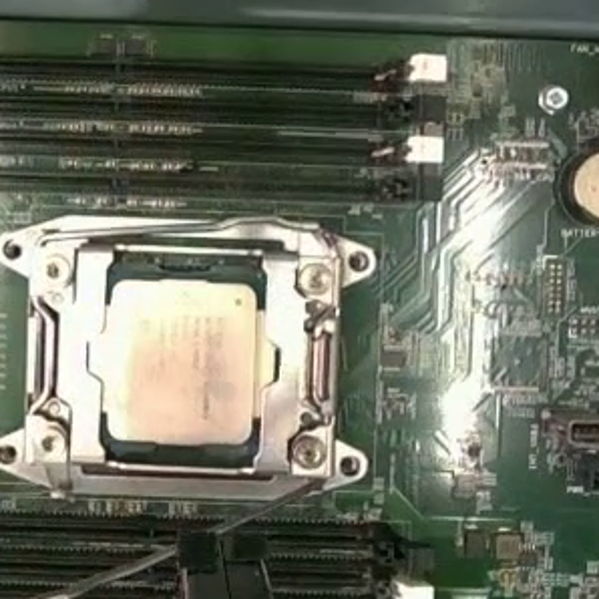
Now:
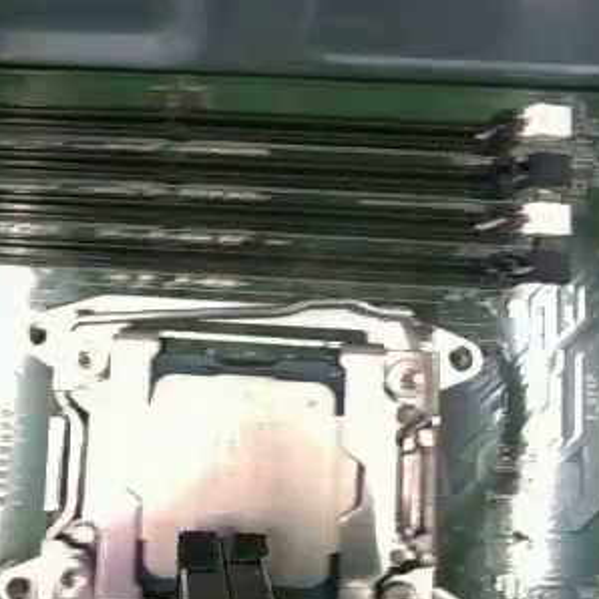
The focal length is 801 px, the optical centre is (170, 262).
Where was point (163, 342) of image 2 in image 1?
[118, 254]
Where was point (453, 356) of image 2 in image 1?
[352, 260]
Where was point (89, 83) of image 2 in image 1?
[47, 33]
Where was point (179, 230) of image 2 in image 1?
[129, 160]
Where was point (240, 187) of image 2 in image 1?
[178, 123]
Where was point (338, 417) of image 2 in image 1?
[260, 311]
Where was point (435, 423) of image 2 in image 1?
[337, 313]
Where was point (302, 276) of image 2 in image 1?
[231, 196]
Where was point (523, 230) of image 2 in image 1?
[407, 158]
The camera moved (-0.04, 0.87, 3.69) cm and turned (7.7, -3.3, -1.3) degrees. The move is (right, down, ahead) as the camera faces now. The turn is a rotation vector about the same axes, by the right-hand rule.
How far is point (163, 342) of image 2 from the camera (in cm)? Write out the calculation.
In image 1: (118, 254)
Lens distortion: small
Corrected for the turn = (118, 254) rotated by (-7.7, 3.3, 1.3) degrees = (163, 361)
Shift in y = 361 − 342 = 19 px
Pixels from centre = 361 − 262 = 99 px
Depth = (focal length × move down − pixels from centre × move ahead) ÷ shift = (801 × 0.87 − 99 × 3.69) ÷ 19 = (696.87 − 365.31) ÷ 19 = 331.56 ÷ 19 = 17.5 cm
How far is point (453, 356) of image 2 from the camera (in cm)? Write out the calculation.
In image 1: (352, 260)
Lens distortion: small
Corrected for the turn = (352, 260) rotated by (-7.7, 3.3, 1.3) degrees = (402, 374)
Shift in x = 402 − 453 = -51 px
Pixels from centre = 402 − 170 = 232 px
Depth = (focal length × move right − pixels from centre × move ahead) ÷ shift = (801 × (-0.04) − 232 × 3.69) ÷ (-51) = (-32.04 − 856.08) ÷ (-51) = -888.12 ÷ (-51) = 17.4 cm
